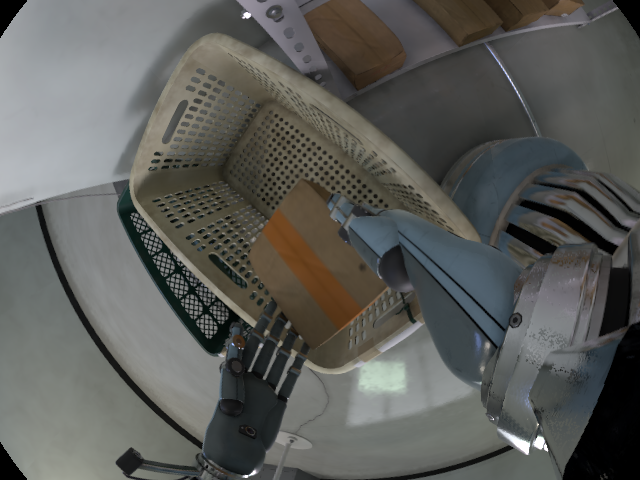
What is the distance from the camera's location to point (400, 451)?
100.6 centimetres

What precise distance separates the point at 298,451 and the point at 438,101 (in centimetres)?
220.6

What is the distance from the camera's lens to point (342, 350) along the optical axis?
42.5 centimetres

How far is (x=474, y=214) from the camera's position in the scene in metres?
0.32

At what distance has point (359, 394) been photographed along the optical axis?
2.721 ft

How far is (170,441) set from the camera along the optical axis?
1.58 meters

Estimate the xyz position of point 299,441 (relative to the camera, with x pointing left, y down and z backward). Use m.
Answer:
(0.136, 1.338, -1.094)

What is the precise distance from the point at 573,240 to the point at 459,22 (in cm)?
47.4

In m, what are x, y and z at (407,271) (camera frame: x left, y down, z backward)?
(-0.039, 0.014, -0.095)

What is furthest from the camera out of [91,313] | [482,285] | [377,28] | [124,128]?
[91,313]

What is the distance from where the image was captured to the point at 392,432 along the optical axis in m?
0.92

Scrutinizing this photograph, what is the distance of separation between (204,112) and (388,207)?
63.1cm

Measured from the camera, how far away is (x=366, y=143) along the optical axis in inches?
11.14

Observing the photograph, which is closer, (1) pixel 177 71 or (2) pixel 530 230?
(2) pixel 530 230

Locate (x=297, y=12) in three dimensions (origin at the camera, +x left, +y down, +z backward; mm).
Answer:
(20, -199, -128)

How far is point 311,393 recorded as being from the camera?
886 millimetres

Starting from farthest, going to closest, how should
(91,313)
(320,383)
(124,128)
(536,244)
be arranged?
1. (91,313)
2. (320,383)
3. (124,128)
4. (536,244)

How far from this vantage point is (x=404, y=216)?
122 mm

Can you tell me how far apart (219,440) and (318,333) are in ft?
0.61

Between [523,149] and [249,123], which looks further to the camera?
[249,123]

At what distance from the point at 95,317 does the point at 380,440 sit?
2681 mm

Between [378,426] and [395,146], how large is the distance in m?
1.31

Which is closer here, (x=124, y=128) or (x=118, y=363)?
(x=124, y=128)
